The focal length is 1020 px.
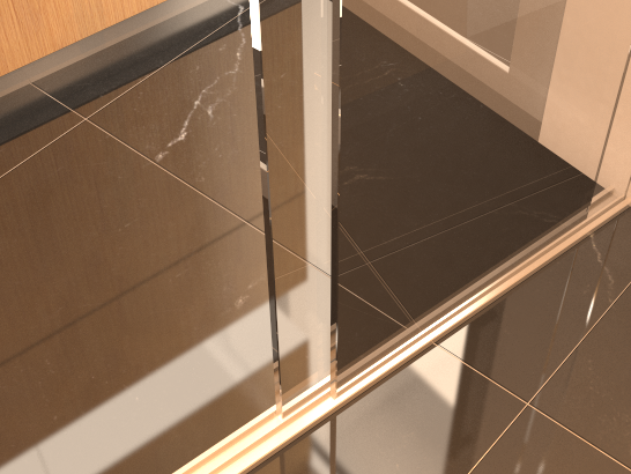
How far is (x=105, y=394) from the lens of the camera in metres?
2.07

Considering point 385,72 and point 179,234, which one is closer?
point 385,72

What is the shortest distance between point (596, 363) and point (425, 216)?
553 mm

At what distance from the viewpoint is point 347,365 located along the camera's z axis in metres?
1.99

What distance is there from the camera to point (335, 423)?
2024 millimetres

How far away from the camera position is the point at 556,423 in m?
2.02

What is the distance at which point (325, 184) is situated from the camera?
1.62 metres

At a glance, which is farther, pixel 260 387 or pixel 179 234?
pixel 179 234

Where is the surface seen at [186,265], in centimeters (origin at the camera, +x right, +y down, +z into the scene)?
(-29, 6, 230)

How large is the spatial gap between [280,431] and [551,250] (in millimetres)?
748

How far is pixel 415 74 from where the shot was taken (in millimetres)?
1553

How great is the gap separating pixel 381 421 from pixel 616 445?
45 centimetres

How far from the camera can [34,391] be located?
2.08m

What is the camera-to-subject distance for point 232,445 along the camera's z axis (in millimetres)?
1982

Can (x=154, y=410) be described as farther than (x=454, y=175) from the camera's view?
Yes

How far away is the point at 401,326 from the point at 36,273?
2.76ft

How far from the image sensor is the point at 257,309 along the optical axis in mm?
2216

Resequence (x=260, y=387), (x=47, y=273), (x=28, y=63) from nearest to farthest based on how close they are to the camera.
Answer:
(x=260, y=387) < (x=47, y=273) < (x=28, y=63)

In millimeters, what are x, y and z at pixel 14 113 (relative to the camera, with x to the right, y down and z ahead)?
(-790, -323, 2653)

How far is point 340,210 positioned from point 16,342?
0.89m

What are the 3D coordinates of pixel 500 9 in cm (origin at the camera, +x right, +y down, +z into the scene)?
(29, -35, 160)

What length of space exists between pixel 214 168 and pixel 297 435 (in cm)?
79

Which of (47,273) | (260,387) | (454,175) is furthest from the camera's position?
(47,273)
